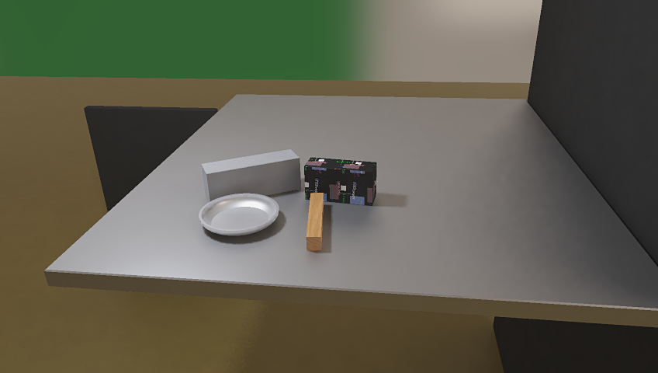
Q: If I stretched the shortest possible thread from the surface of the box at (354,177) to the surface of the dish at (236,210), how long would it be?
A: 6.6 centimetres
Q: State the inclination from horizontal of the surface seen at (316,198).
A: 0 deg
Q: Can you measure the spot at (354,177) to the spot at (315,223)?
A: 13.0 centimetres
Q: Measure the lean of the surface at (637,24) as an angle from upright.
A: 0 deg
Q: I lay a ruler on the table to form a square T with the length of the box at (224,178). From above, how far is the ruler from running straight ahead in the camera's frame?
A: 23 deg
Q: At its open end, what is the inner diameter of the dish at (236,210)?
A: 12.4 centimetres
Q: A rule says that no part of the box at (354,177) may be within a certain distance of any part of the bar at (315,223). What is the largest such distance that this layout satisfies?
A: 1.2 centimetres
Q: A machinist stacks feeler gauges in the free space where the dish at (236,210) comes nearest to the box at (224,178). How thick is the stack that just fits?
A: 0.9 centimetres
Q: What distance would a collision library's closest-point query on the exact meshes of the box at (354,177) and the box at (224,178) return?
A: 2.0 centimetres
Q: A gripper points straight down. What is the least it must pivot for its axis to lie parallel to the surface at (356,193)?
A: 0 deg
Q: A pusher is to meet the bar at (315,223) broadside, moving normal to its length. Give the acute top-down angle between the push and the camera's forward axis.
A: 89 deg
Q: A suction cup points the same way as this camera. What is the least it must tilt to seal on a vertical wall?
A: 25 deg
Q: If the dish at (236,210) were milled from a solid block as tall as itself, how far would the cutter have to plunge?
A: 1.7 centimetres
